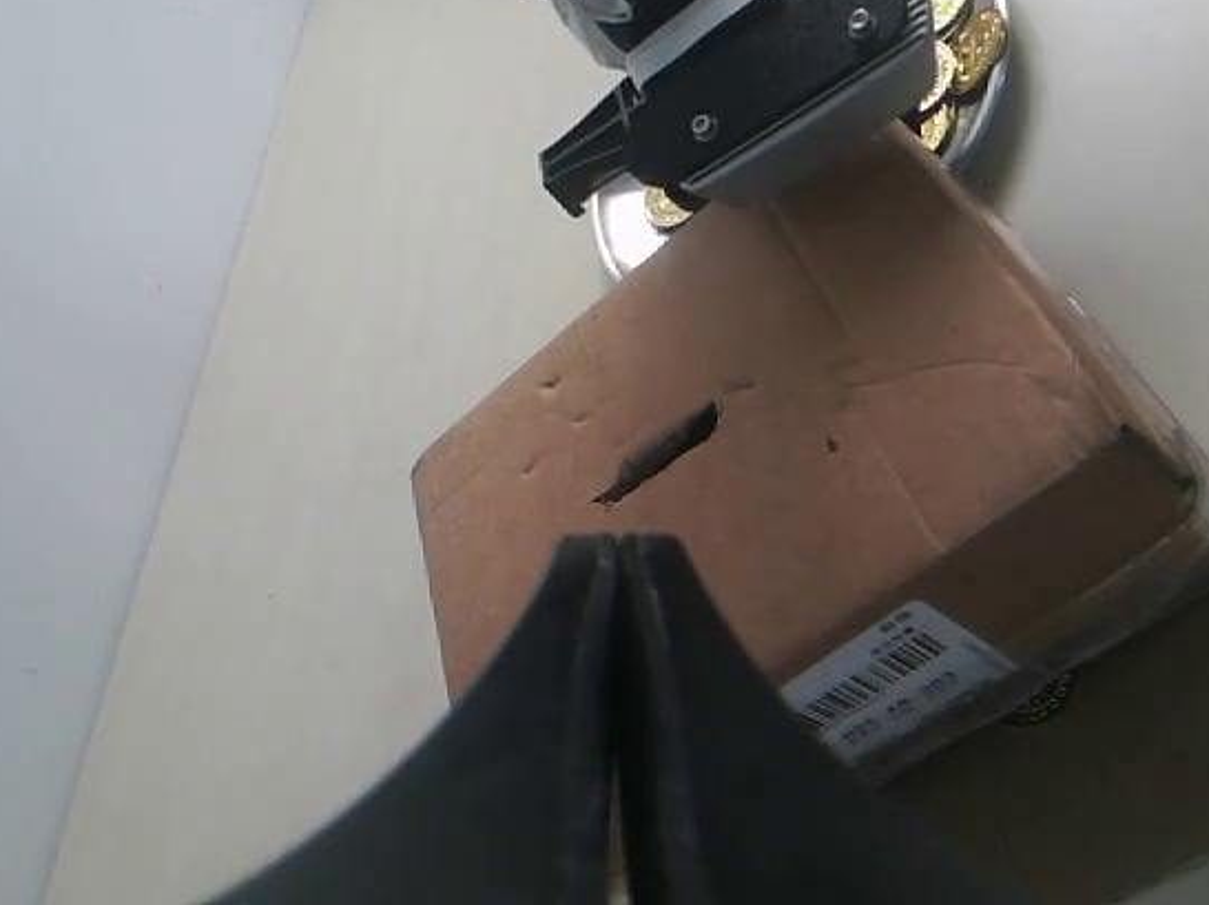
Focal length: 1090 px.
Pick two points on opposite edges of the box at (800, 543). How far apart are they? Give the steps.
Actual size ≈ 15.6 cm
Opposite edges: (597, 305), (962, 732)
Size in pixels = sqrt((962 - 597)^2 + (732 - 305)^2) = 562 px
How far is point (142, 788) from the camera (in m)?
0.58
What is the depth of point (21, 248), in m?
0.66
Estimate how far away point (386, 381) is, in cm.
58.5
